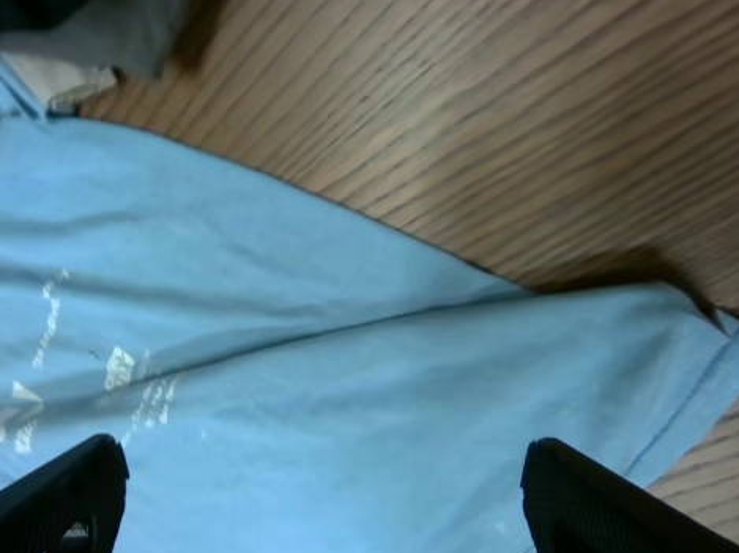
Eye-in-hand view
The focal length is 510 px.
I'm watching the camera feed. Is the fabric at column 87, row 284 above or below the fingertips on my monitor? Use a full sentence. The fabric at column 87, row 284 appears above the fingertips in the 2D image.
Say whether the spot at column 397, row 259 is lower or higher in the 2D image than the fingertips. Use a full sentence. The spot at column 397, row 259 is higher in the 2D image.
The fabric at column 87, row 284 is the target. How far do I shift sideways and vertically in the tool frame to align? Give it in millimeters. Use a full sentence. Aligning the claw with the fabric at column 87, row 284 in the gripper's frame takes 151mm left and 67mm down.
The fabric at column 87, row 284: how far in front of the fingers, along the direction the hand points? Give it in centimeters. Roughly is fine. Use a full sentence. The forward offset of the fabric at column 87, row 284 from the gripper's fingertips along the tool axis is 22cm.
